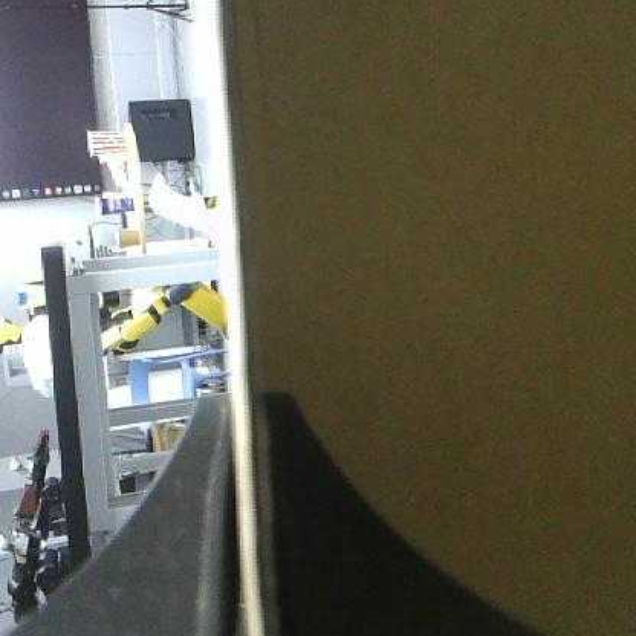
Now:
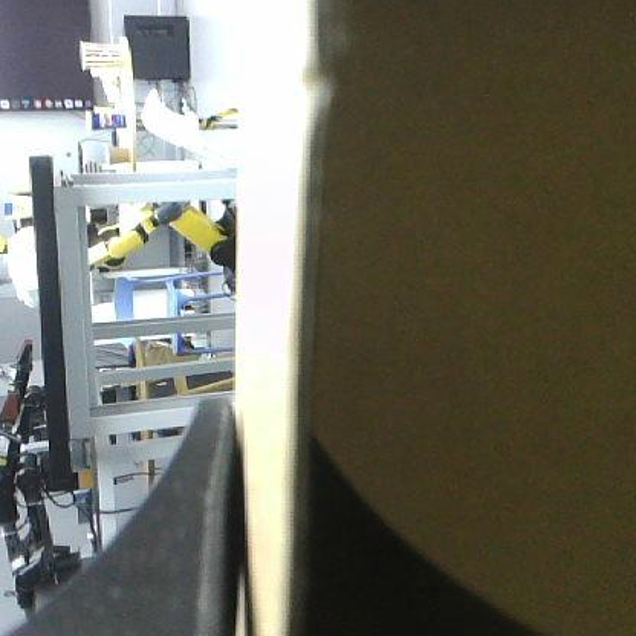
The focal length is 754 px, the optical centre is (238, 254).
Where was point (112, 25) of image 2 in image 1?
[117, 112]
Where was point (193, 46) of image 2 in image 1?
[196, 127]
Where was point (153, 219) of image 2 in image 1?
[165, 299]
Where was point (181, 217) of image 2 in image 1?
[192, 296]
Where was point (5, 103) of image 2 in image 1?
[16, 192]
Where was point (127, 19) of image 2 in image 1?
[131, 105]
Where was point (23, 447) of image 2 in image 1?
[43, 543]
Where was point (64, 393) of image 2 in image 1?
[82, 484]
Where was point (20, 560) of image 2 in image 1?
out of view
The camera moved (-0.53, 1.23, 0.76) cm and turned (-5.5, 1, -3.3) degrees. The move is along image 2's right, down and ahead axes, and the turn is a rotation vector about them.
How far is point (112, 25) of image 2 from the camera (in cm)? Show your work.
Match in image 1: (117, 112)
Lens distortion: small
Corrected for the turn = (117, 112) rotated by (5.5, -1, 3.3) degrees = (111, 28)
Disparity in y = 28 - 25 = 3 px, too small to triangulate
Estimated depth ~ 583.1 cm
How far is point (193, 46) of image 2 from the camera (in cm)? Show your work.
Match in image 1: (196, 127)
Lens distortion: small
Corrected for the turn = (196, 127) rotated by (5.5, -1, 3.3) degrees = (191, 48)
Disparity in x = 191 - 193 = -2 px, too small to triangulate
Estimated depth ~ 592.2 cm
